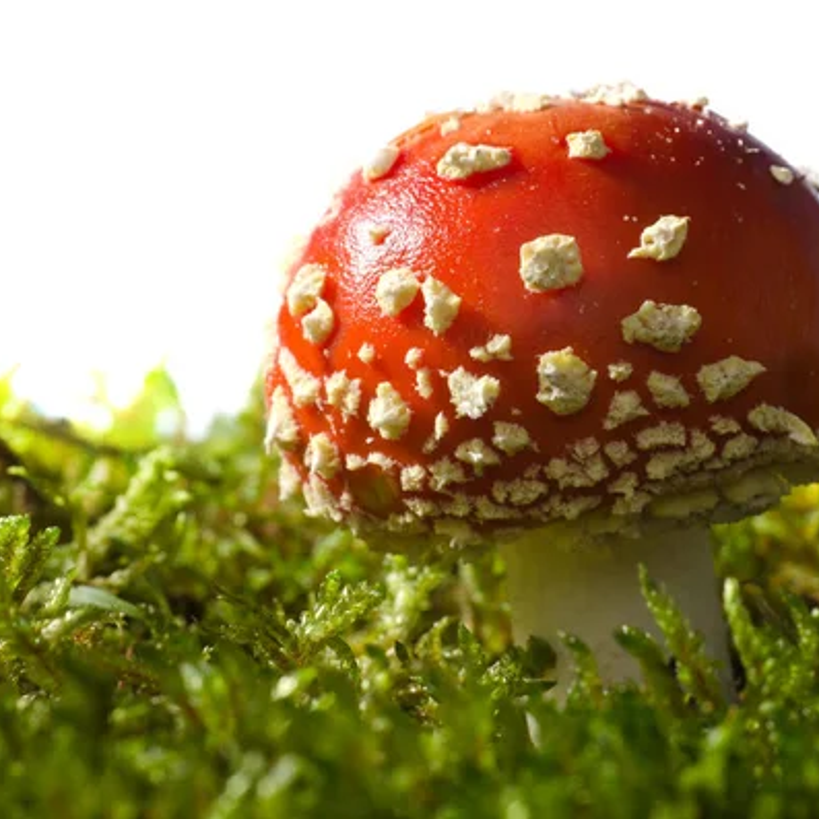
the fly agaric mushroom at (572, 351) distance from the mushroom stem at (613, 597):
3.3cm
depth of the fly agaric mushroom at (572, 351):
16.7cm
camera range to the mushroom stem at (613, 597):
18.8cm
